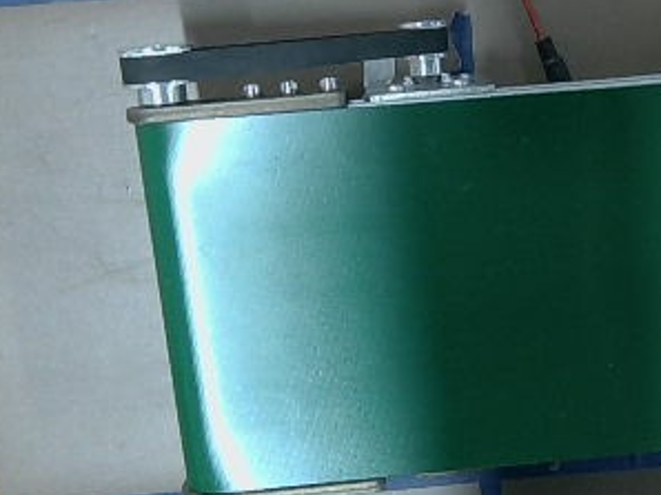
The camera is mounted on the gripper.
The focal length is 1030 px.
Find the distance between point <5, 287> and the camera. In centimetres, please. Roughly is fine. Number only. 48
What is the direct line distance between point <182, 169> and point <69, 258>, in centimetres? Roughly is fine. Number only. 11
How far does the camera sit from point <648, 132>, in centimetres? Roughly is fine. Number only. 37
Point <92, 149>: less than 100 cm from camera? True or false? true
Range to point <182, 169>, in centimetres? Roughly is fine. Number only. 39
